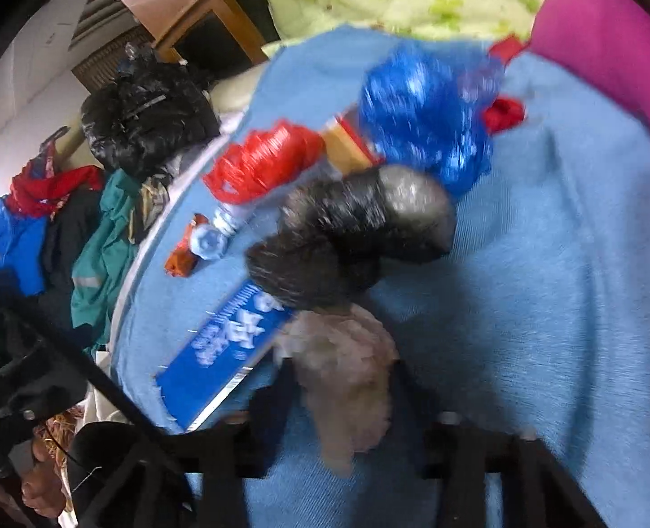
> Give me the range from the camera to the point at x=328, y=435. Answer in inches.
Estimated at 3.6 inches.
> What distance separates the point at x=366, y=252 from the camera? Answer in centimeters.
Roughly 13.2 centimeters.
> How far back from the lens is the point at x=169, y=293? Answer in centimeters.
The camera is 26.5 centimeters from the point at x=169, y=293.
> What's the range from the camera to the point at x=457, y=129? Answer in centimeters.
Close to 11.0 centimeters.
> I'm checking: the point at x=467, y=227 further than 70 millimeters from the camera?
Yes.
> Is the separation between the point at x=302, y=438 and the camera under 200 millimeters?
Yes.
